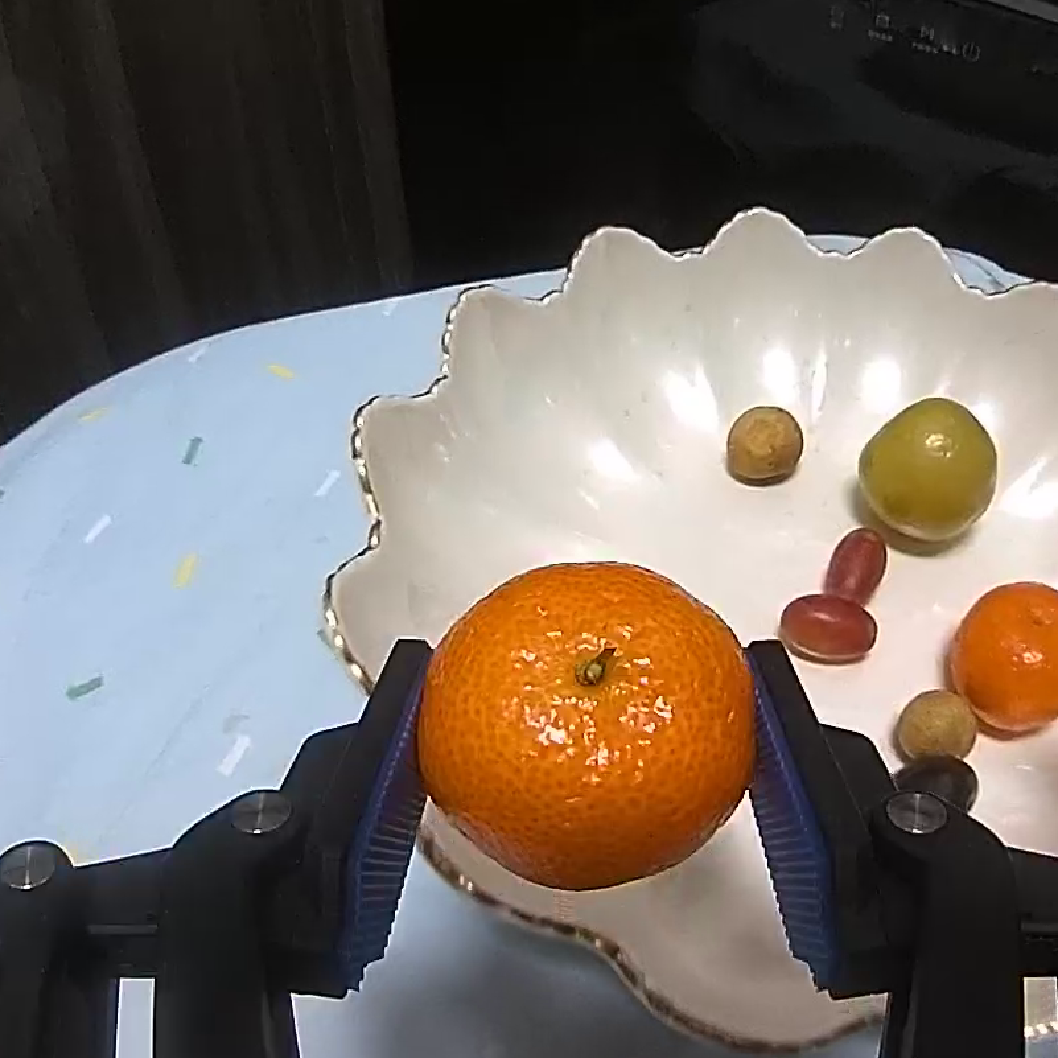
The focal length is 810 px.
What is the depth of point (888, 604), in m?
0.249
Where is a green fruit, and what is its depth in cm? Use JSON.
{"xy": [925, 468], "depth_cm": 24.1}
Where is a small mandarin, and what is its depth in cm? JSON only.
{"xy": [1021, 659], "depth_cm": 19.8}
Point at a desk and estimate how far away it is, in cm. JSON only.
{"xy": [94, 560], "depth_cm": 26.3}
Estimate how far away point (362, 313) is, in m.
0.372
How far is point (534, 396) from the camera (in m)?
0.272
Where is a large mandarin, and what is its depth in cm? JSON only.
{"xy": [585, 725], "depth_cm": 8.9}
